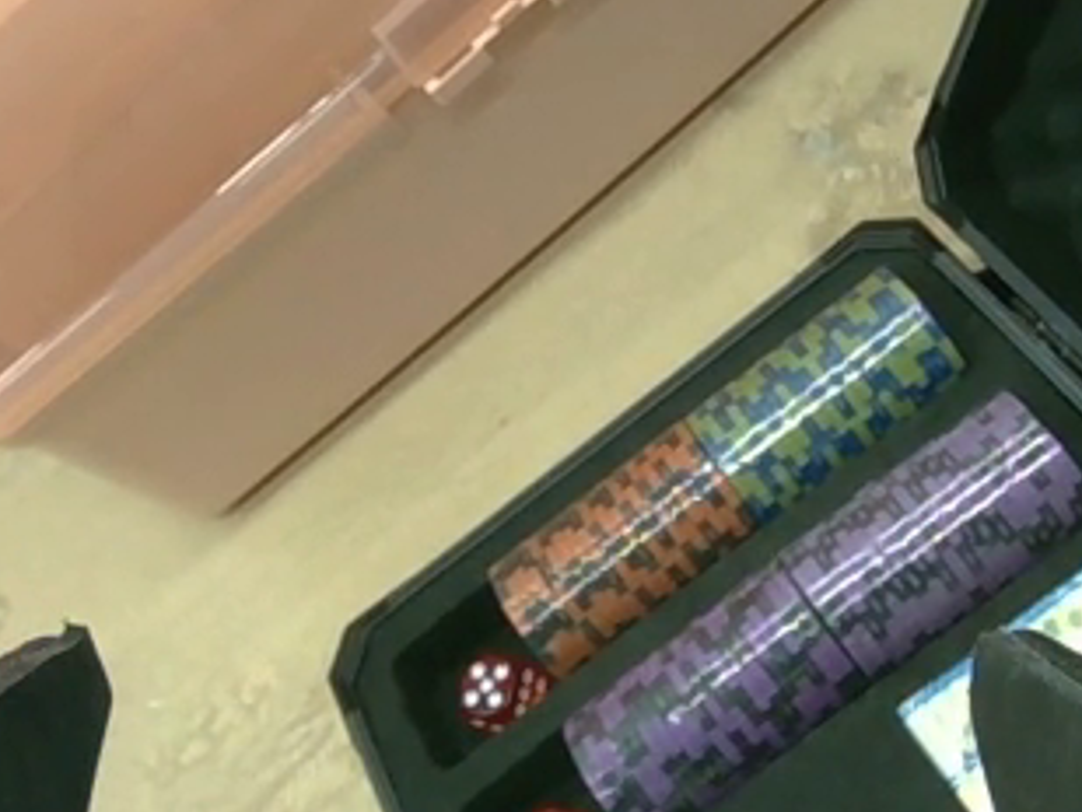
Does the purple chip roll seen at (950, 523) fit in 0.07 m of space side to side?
yes
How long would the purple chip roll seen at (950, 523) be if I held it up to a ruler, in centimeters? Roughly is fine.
7 cm
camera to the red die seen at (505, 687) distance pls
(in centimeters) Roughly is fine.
41 cm
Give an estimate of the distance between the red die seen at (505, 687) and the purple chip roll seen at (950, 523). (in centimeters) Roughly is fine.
13 cm
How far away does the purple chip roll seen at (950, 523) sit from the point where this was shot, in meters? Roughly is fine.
0.35 m
